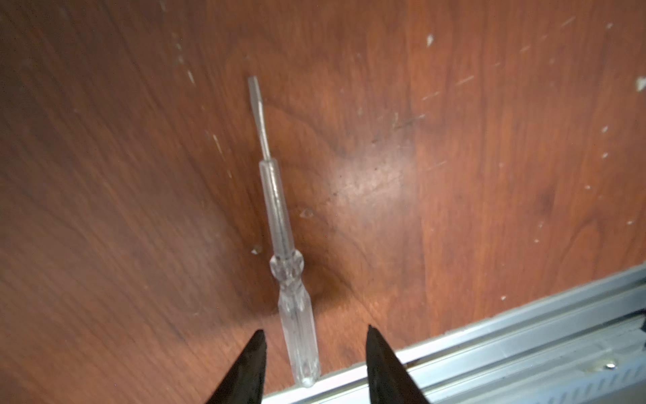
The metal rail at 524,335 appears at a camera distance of 5.8 in.
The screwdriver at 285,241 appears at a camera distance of 3.6 in.
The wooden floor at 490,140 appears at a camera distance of 3.7 in.
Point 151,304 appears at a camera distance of 3.9 in.
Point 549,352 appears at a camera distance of 6.2 in.
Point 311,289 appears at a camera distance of 4.2 in.
